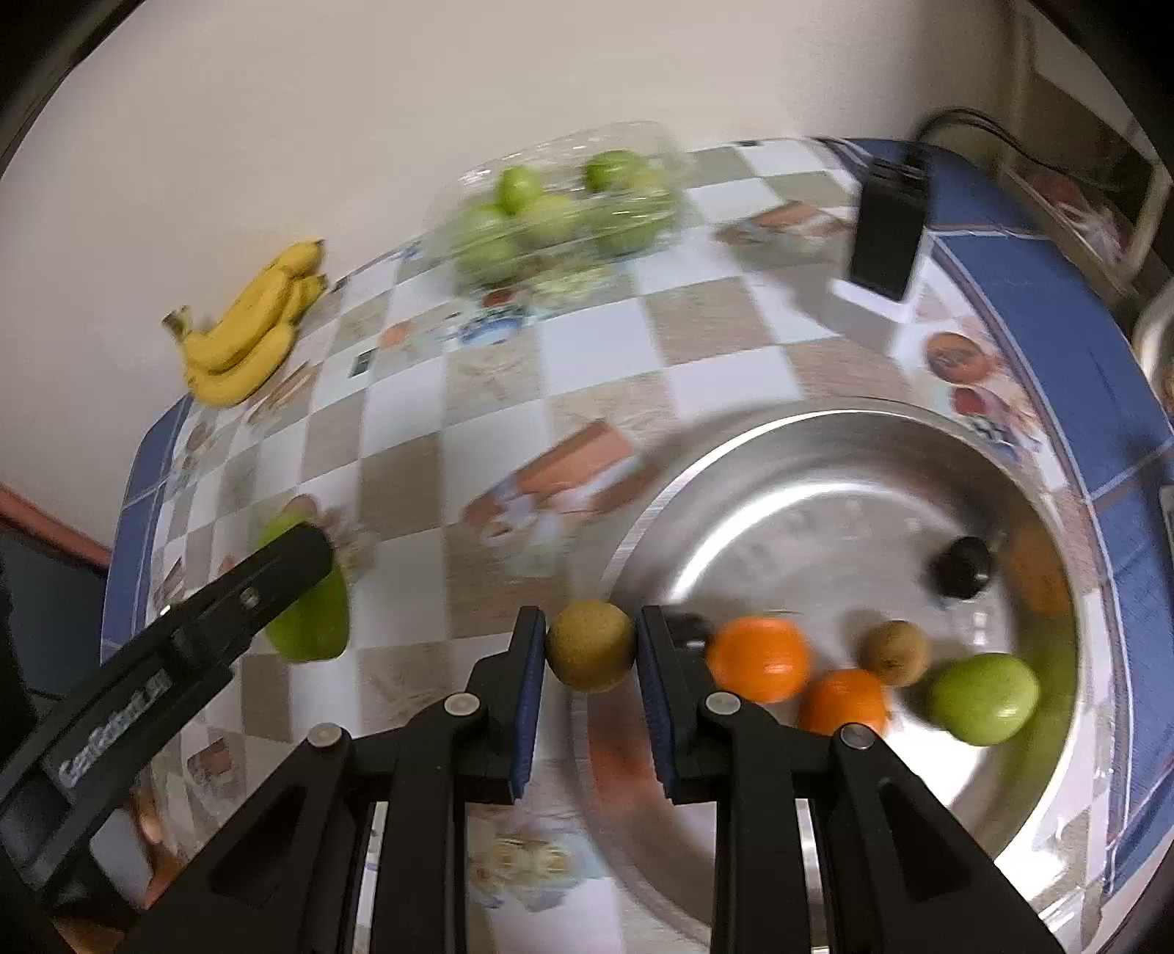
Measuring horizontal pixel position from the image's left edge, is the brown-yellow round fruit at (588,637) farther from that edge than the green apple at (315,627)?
Yes.
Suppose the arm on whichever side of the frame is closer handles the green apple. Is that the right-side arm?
No.
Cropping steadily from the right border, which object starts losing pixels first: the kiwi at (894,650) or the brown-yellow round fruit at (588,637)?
The kiwi.
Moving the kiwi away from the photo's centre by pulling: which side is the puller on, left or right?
Right.
